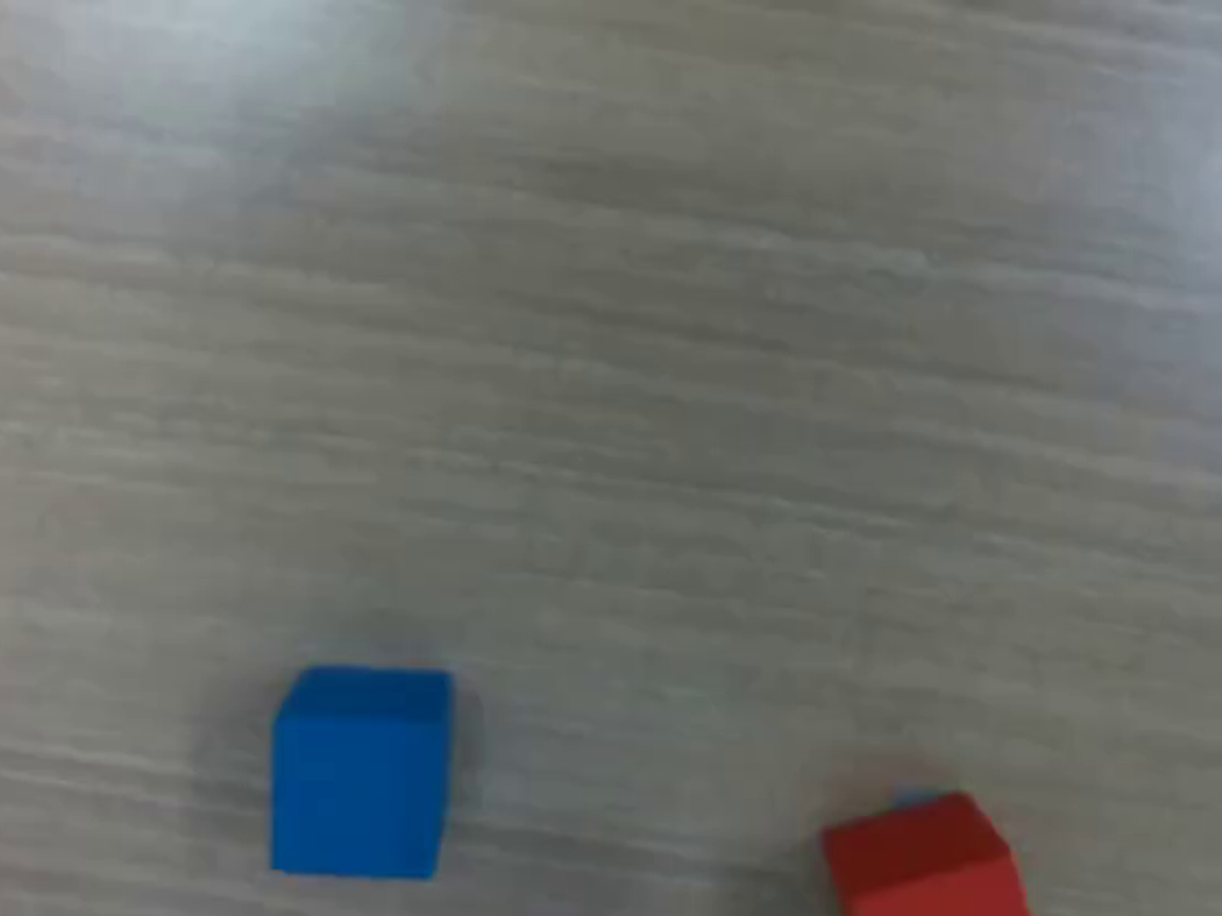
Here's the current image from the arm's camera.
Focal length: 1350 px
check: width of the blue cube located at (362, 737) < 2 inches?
Yes.
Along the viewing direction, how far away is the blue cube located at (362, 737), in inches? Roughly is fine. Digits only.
8
